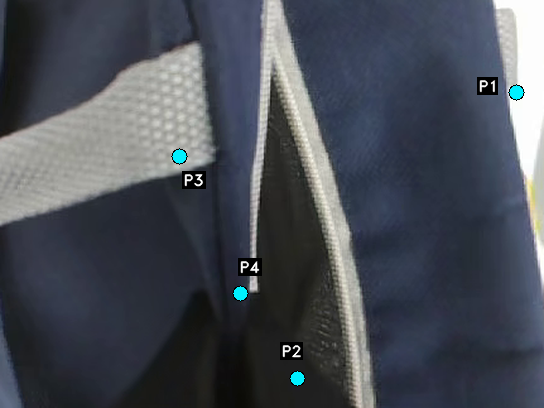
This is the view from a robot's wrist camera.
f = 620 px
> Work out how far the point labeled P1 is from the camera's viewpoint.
Approx. 17.4 inches.
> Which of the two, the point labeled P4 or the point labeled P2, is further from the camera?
The point labeled P4.
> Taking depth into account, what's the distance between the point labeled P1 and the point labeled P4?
Approx. 15.2 inches.
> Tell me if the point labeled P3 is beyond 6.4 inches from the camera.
No.
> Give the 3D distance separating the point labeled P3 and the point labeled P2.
Approx. 1.6 inches.
